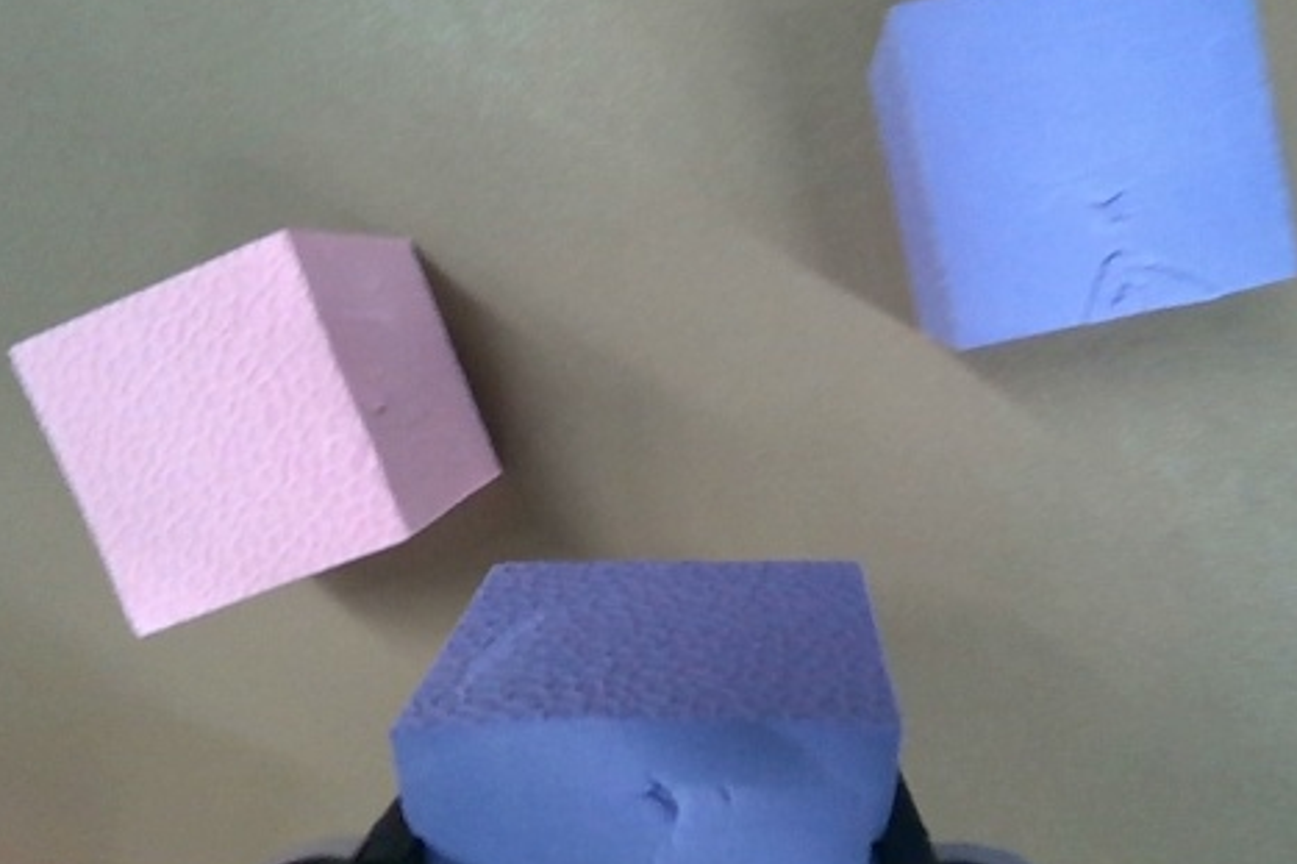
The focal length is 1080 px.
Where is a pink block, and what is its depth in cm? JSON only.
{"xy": [254, 420], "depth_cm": 19.8}
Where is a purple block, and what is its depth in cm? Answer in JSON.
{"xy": [651, 782], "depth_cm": 12.2}
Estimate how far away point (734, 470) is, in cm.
25.6
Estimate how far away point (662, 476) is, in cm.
25.8
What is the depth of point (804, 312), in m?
0.250
